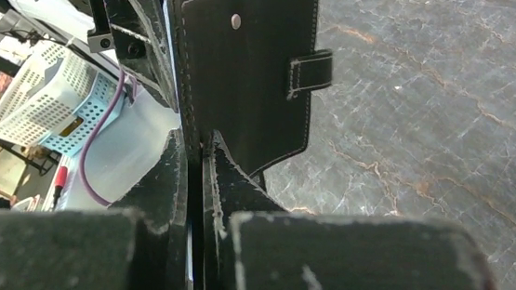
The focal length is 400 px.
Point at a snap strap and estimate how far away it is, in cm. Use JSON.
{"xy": [310, 68], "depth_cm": 15.8}
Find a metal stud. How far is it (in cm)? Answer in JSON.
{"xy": [235, 19], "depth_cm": 13.4}
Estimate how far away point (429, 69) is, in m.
0.355
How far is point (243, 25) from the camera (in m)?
0.137
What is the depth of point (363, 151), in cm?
35.5
